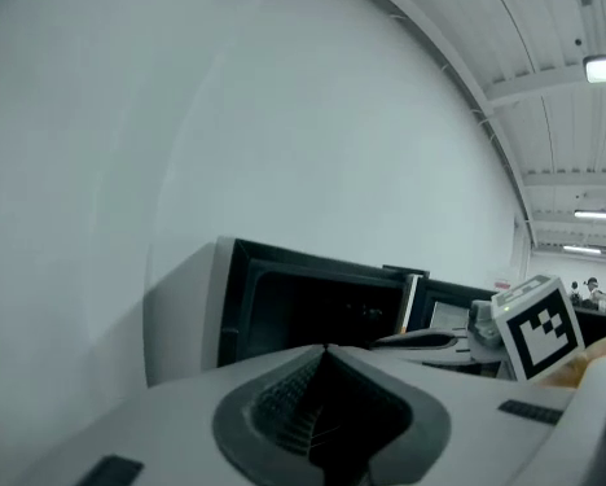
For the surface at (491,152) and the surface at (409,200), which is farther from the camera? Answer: surface at (491,152)
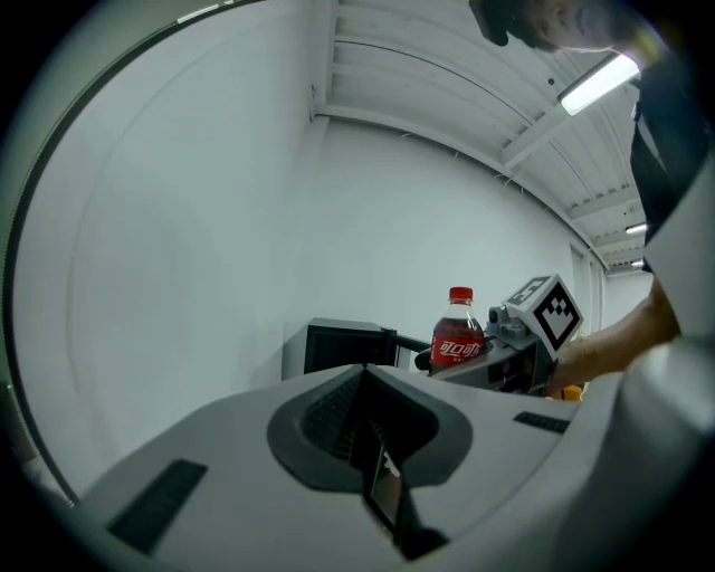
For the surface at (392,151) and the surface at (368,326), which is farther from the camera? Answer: surface at (392,151)
